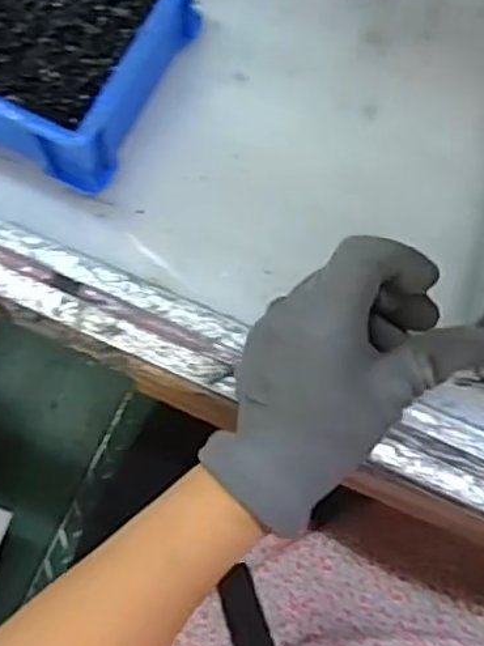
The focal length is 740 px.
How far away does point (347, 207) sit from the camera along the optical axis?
1.408 feet

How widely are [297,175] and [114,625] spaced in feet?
0.840

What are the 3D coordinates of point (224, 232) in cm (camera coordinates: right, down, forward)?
(-1.0, -5.2, 41.9)

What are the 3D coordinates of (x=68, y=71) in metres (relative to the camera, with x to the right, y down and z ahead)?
(-0.095, -0.138, 0.396)

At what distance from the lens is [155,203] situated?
42.2 cm

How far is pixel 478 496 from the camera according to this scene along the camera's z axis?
37.8 centimetres

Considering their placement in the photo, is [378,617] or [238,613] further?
[378,617]

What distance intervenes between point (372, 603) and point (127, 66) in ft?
1.250

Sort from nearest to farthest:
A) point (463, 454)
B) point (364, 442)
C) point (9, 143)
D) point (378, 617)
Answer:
point (364, 442) < point (463, 454) < point (9, 143) < point (378, 617)

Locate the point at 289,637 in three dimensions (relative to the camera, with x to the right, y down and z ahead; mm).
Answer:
(29, 193, 468)

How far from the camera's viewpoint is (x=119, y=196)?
1.386 feet

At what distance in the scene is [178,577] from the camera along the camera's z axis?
331 millimetres

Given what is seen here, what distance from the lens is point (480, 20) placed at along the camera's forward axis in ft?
1.483

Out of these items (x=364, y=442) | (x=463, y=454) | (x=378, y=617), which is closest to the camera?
(x=364, y=442)

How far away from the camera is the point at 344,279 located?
325 mm

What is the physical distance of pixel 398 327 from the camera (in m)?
0.373

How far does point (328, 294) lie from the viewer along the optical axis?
0.327 metres

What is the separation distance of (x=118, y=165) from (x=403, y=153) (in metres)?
0.167

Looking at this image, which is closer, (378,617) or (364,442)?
(364,442)

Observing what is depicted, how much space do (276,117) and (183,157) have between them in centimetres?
6.1

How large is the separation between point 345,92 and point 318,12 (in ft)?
0.194

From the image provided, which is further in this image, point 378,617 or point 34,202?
point 378,617

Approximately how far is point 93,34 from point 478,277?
0.250 meters
